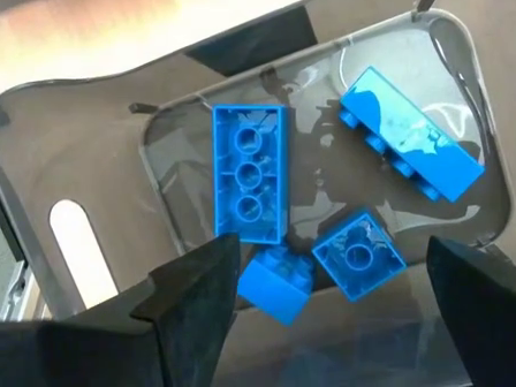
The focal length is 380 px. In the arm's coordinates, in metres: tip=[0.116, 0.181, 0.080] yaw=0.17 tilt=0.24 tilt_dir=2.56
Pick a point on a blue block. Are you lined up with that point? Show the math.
Blue block: pixel (446, 169)
Where the gripper would land: (355, 185)
Offset right in the image ≈ 0.039 m
Offset up in the image ≈ 0.015 m
Image right, in the arm's axes = (cos(yaw), sin(yaw)) = (cos(0.17), sin(0.17)) = (0.986, 0.169)
Image up, in the arm's axes = (-sin(yaw), cos(yaw)) = (-0.169, 0.986)
Move = offset right × image right + offset up × image up = 0.039 × (0.986, 0.169) + 0.015 × (-0.169, 0.986) = (0.036, 0.021) m
New position = tip + move = (0.116, 0.181) + (0.036, 0.021) = (0.152, 0.202) m
Distance to move = √(0.036² + 0.021²) = 0.042 m
Lined up (within 0.02 m)? 0.042 ≥ 0.02, so no
